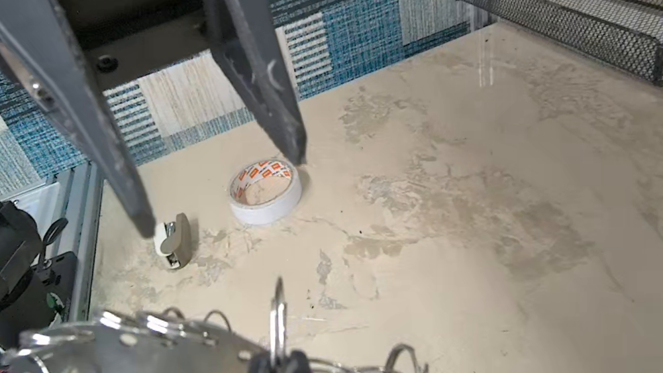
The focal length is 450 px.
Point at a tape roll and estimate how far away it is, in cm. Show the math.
Position in the image: (263, 189)
Edge pixels: (230, 200), (300, 183)
Size in the image = sqrt((300 - 230)**2 + (200 - 183)**2) = 72 px
Real size ~ 8.9 cm
Distance from the camera = focal length * real size / size in the image = 450 * 8.9 / 72 = 55.6 cm
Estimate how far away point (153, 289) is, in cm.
49.4
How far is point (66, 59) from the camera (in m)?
0.109
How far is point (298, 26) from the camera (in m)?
0.754
